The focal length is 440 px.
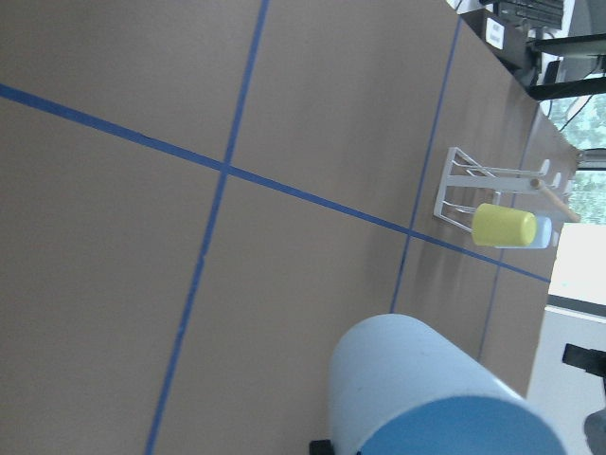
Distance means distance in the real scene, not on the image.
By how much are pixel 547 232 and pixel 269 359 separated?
543mm

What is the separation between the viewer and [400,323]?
0.667 ft

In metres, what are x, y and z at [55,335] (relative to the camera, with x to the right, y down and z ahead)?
(-0.224, 0.095, 0.397)

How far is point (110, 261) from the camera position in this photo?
0.423m

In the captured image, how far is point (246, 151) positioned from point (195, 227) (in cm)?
10.9

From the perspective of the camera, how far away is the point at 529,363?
4.198 ft

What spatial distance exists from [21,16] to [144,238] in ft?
0.699

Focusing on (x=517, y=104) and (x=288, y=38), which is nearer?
(x=288, y=38)

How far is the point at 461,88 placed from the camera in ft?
2.717

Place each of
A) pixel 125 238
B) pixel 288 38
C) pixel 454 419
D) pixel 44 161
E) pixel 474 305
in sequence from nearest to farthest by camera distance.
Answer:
pixel 454 419 < pixel 44 161 < pixel 125 238 < pixel 288 38 < pixel 474 305

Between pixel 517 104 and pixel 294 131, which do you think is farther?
pixel 517 104

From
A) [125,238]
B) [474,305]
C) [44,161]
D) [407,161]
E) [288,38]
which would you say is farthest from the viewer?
[474,305]

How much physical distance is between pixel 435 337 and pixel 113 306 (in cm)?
34.0

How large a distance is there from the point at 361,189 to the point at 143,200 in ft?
1.106

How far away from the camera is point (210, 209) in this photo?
1.613ft

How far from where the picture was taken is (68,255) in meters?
0.397

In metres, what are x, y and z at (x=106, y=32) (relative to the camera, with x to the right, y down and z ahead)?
(-0.178, -0.178, 0.397)

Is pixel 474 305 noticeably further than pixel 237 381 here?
Yes

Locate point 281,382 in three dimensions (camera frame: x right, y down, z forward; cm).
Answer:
(-3.0, 20.6, 59.7)

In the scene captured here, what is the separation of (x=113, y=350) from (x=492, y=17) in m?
0.973

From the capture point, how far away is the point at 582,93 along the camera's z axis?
1.125 metres

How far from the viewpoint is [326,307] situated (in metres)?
0.642

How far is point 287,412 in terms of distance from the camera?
0.613m
